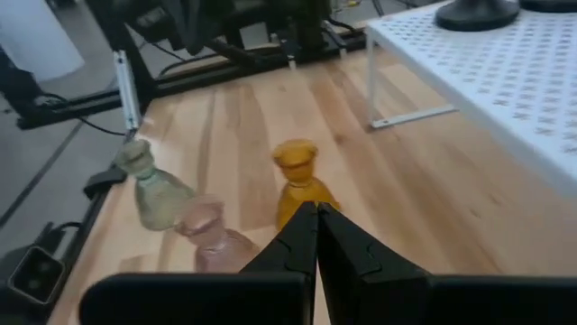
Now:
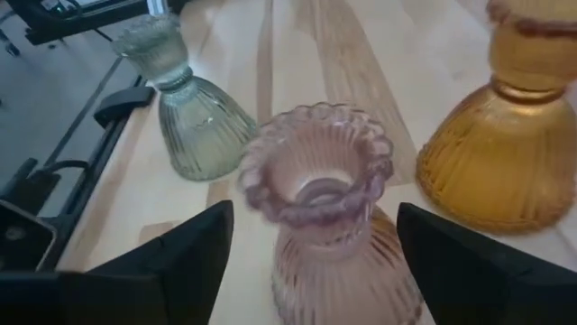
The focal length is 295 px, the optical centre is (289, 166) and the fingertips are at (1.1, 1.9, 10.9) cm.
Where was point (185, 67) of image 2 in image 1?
[151, 166]
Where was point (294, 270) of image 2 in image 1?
[200, 262]
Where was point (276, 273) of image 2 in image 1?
[193, 266]
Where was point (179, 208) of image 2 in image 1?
[145, 247]
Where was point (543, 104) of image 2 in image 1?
[308, 187]
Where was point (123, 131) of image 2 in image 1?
[105, 200]
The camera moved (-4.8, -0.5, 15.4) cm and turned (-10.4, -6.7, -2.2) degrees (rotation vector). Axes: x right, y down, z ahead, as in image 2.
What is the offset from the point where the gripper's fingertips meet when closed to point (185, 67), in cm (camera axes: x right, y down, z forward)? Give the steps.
Match in image 1: (151, 166)
Lens distortion: small
Without the rotation = (151, 166) rotated by (10.4, 6.7, 2.2) degrees = (190, 109)
Shift in y = 109 − 67 = 42 px
Pixels from centre = 109 − 166 = -57 px
Depth = (focal length × move down − pixels from centre × move ahead) ÷ shift = (295 × (-0.5) − (-57) × 15.4) ÷ 42 = (-147.5 − (-877.8)) ÷ 42 = 730.3 ÷ 42 = 17.4 cm
Right of the camera = (x − centre x) × depth ÷ focal length = (185 − 289) × 17.4 ÷ 295 = -6.1 cm
Down from the camera = (y − centre y) × depth ÷ focal length = (67 − 166) × 17.4 ÷ 295 = -5.8 cm
Offset = (right, down, depth) − fingertips = (-6.1, -5.8, 17.4) − (1.1, 1.9, 10.9) = (-7.2, -7.7, 6.5) cm
Between the fingers? no
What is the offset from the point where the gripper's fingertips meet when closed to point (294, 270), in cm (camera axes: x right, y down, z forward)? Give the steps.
Match in image 1: (200, 262)
Lens distortion: small
Without the rotation = (200, 262) rotated by (10.4, 6.7, 2.2) degrees = (237, 201)
Shift in y = 201 − 270 = -69 px
Pixels from centre = 201 − 166 = 35 px
Depth = (focal length × move down − pixels from centre × move ahead) ÷ shift = (295 × (-0.5) − 35 × 15.4) ÷ (-69) = (-147.5 − 539) ÷ (-69) = -686.5 ÷ (-69) = 9.9 cm
Right of the camera = (x − centre x) × depth ÷ focal length = (294 − 289) × 9.9 ÷ 295 = 0.2 cm
Down from the camera = (y − centre y) × depth ÷ focal length = (270 − 166) × 9.9 ÷ 295 = 3.5 cm
Offset = (right, down, depth) − fingertips = (0.2, 3.5, 9.9) − (1.1, 1.9, 10.9) = (-0.9, 1.6, -1.0) cm
Between the fingers? maybe
